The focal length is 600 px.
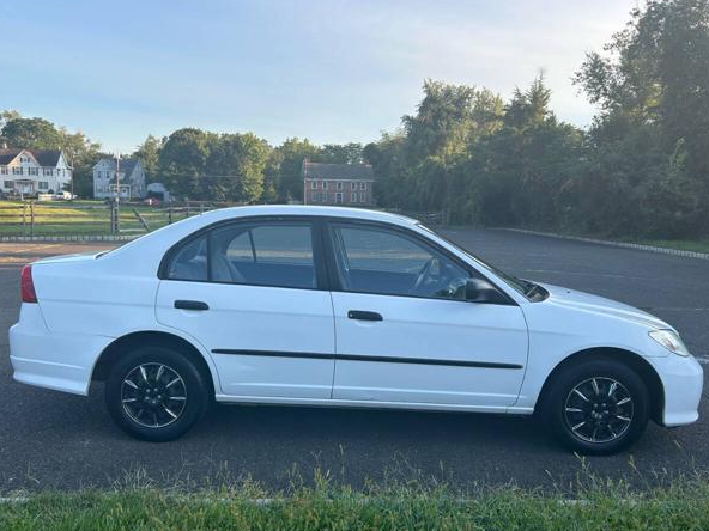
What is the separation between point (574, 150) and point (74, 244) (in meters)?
27.9

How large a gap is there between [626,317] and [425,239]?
160cm

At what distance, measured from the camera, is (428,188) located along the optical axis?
53.1 meters

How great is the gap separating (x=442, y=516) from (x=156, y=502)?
1.49 metres

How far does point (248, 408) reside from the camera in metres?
5.18

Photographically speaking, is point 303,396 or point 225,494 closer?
point 225,494

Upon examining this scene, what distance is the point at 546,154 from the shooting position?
125 ft

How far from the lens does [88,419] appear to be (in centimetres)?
482

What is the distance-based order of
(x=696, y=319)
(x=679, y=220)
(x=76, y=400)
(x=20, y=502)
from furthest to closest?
(x=679, y=220) > (x=696, y=319) > (x=76, y=400) > (x=20, y=502)

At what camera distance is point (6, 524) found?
2867 millimetres

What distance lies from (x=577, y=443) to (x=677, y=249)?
2133 centimetres

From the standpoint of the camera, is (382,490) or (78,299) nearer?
(382,490)

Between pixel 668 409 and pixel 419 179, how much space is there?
174ft

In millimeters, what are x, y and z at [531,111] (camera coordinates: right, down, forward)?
(12268, -10690, 41639)

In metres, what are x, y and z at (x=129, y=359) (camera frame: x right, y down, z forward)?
(-1.61, 0.68, 4.28)

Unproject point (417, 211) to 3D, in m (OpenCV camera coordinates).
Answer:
(5.76, -5.00, 54.82)

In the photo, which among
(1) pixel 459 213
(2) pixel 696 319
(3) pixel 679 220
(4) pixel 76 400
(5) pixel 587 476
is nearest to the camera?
(5) pixel 587 476

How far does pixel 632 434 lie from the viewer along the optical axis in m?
4.30

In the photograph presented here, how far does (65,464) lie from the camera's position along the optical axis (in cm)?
395

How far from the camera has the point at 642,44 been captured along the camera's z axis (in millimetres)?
30924

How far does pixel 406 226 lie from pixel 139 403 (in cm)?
236

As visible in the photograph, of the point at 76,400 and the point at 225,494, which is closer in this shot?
the point at 225,494

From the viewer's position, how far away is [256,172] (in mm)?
78749
